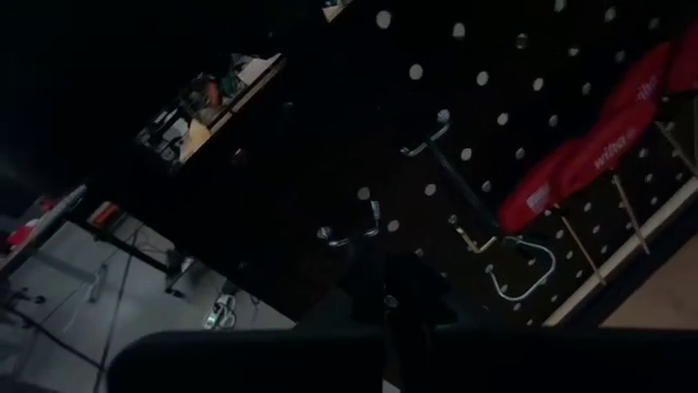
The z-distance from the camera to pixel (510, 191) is 9.8 inches.
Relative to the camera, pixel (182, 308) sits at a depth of 104.1 inches.
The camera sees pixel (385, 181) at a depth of 8.4 inches.
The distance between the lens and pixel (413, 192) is 8.8 inches.
